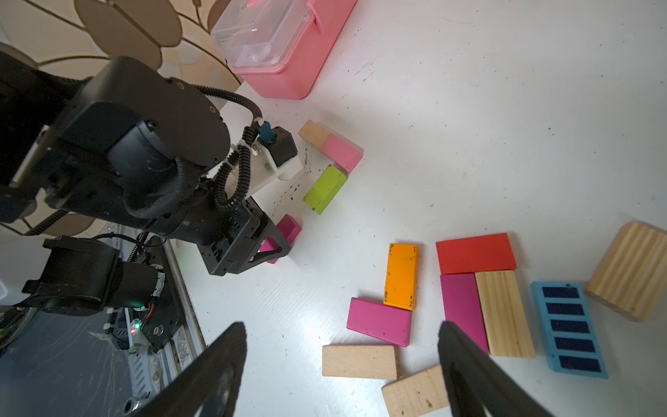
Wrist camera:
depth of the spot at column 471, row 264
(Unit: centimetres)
Roughly 20.9 cm.

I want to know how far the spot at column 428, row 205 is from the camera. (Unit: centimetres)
Roughly 25.8 cm.

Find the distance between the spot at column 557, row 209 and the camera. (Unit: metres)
Roughly 0.208 m.

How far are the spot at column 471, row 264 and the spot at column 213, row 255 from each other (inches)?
Roughly 9.8 in.

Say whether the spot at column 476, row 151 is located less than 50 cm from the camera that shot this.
Yes.

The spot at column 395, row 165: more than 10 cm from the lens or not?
Yes.

